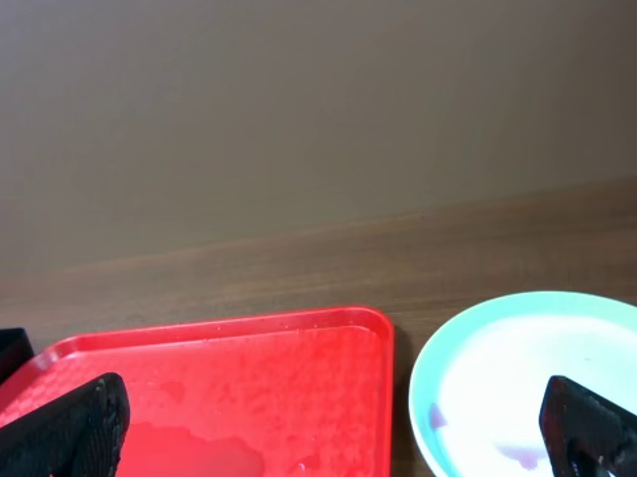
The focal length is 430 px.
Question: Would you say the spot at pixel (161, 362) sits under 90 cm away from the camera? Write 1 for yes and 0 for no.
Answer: 1

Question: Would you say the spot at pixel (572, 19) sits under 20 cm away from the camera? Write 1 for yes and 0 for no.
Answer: 0

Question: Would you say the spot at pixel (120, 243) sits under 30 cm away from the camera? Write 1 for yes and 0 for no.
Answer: 0

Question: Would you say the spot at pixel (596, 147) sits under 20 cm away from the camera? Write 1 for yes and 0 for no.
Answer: 0

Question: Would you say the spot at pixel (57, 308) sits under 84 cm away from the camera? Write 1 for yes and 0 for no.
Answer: 1

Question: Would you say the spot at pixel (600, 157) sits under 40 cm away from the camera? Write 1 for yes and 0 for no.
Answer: 0

